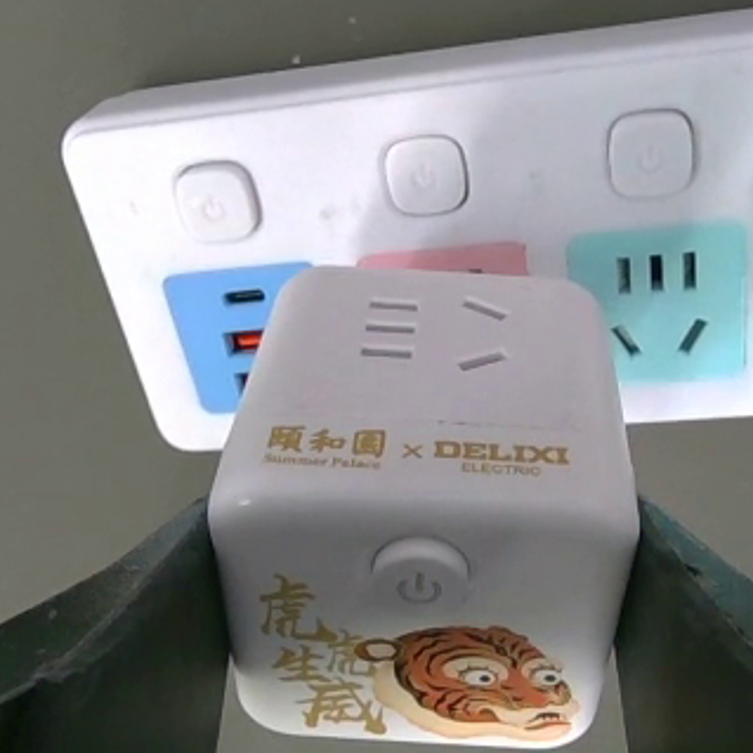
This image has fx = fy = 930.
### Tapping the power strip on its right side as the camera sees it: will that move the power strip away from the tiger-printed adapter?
no

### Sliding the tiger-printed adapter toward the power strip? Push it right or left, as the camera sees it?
right

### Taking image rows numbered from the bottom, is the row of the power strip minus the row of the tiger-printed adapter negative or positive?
positive

